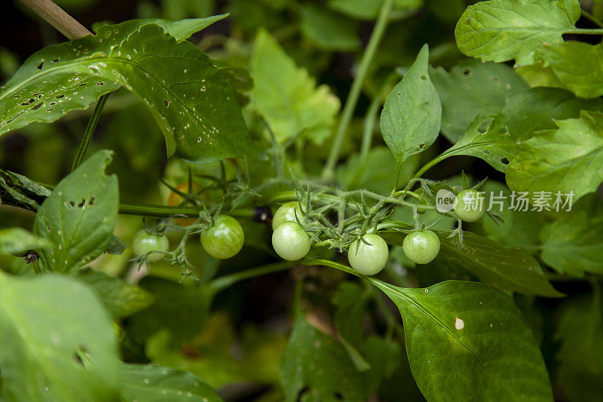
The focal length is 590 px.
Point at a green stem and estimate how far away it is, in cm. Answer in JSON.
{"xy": [172, 210], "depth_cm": 24.0}
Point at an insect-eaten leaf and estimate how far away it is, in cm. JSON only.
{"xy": [412, 111], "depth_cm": 23.0}
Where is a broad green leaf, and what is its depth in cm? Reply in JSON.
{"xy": [497, 265], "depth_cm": 23.4}
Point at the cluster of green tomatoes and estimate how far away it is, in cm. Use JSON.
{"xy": [301, 246], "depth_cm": 21.2}
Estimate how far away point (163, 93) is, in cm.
22.9
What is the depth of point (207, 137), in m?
0.24
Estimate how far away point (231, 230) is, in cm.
23.0
